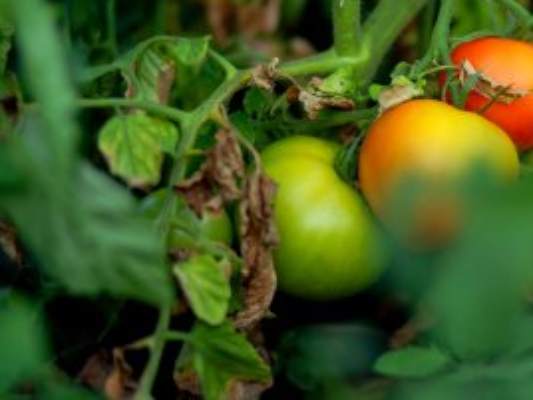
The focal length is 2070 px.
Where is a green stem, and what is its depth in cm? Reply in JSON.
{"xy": [136, 106], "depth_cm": 81.4}
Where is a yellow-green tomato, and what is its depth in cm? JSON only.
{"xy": [321, 223], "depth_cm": 86.3}
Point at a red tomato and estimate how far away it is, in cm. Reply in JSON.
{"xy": [516, 86], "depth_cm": 88.6}
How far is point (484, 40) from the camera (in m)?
0.900
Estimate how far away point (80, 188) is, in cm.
68.5
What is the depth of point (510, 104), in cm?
88.6
